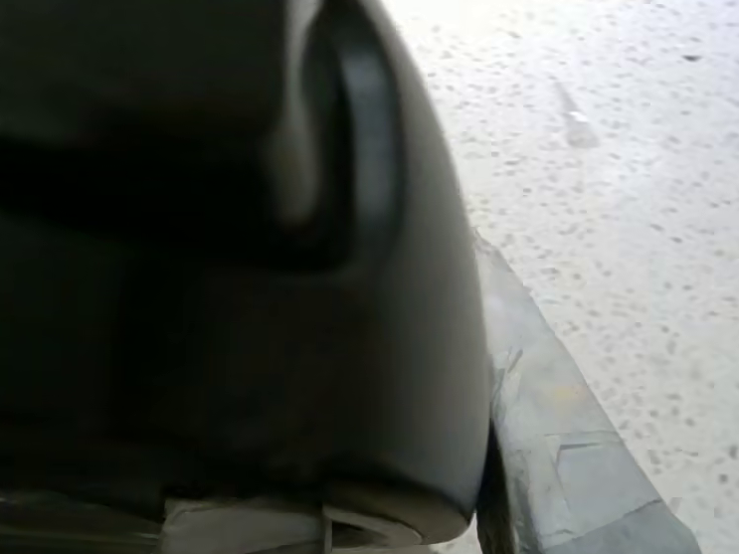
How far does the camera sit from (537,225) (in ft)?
0.781

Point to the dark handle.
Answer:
[333, 338]

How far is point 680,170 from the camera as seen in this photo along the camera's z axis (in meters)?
0.243

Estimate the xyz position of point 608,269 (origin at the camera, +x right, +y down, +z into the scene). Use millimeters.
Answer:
(84, -3, 232)

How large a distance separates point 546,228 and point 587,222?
0.59 inches

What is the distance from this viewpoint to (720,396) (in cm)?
21.5

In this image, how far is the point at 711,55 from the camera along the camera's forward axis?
0.261 m

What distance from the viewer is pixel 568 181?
0.801ft

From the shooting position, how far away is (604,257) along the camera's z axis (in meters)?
0.233

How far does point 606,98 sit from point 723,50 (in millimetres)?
52

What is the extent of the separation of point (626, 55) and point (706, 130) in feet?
0.145

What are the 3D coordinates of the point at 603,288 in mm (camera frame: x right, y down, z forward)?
(82, 4, 229)

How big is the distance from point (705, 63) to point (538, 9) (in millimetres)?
69

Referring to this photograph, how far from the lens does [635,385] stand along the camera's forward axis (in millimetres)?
217

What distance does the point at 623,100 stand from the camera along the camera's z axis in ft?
0.840
